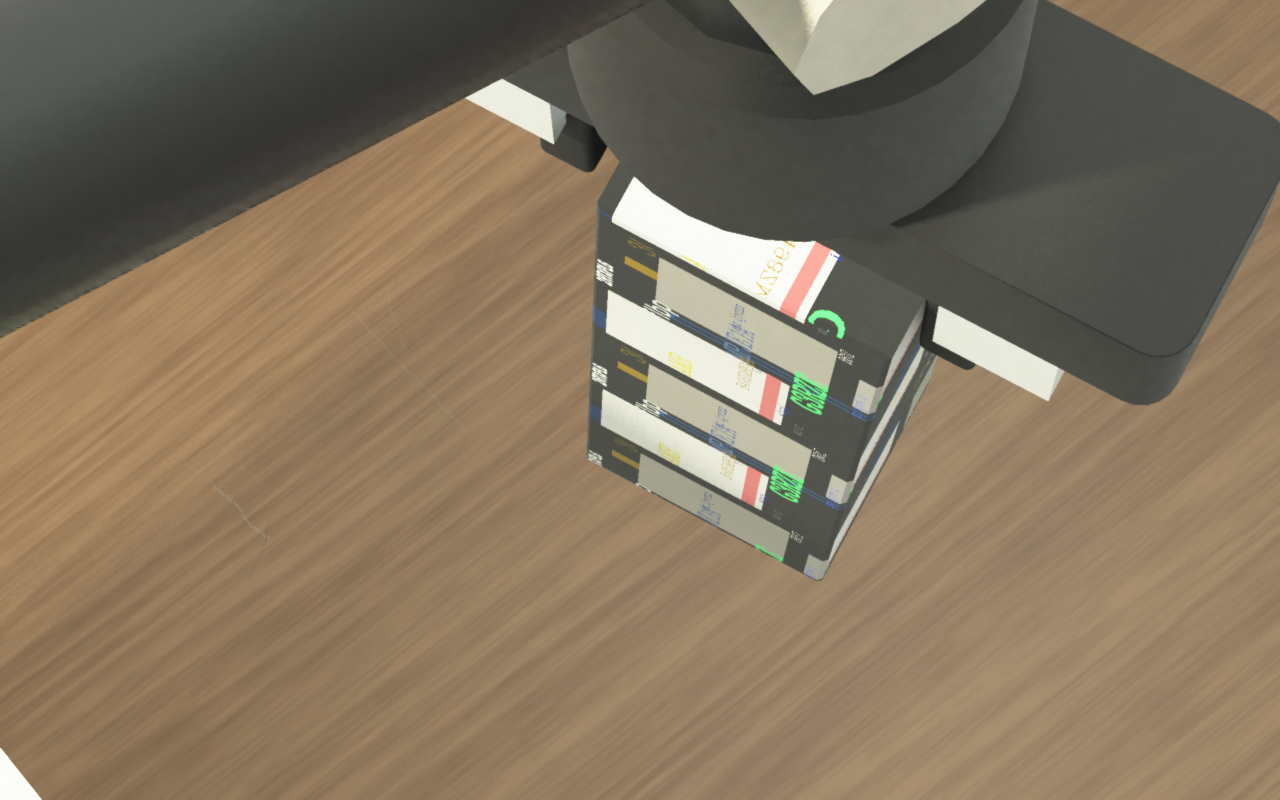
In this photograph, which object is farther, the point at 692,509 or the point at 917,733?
the point at 917,733

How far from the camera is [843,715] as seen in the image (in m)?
2.030

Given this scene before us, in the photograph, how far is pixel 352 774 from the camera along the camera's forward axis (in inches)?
79.72

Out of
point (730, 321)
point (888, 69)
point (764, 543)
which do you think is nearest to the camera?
point (888, 69)

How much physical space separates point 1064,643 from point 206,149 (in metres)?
1.571

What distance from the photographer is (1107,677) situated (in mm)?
2034

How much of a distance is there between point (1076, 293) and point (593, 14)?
0.582ft

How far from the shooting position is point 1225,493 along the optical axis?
6.730 ft

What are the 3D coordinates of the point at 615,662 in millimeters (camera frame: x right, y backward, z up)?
(-9, -2035, -99)

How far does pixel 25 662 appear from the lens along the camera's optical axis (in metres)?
2.035

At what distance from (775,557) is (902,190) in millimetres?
273

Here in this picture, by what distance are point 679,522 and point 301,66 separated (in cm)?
156.2

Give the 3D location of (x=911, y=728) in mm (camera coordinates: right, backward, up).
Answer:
(102, -2029, -123)

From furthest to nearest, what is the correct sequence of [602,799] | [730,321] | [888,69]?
[602,799]
[730,321]
[888,69]

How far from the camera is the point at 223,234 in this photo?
2.077 meters

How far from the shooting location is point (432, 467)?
2.054m

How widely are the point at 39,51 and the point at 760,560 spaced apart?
1.583 metres

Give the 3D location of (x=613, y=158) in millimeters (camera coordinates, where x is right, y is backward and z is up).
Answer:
(-10, -2084, 93)

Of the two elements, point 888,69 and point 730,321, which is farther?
point 730,321

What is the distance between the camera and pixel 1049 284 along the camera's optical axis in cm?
68.9

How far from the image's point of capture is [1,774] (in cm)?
68.2

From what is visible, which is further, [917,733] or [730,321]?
[917,733]
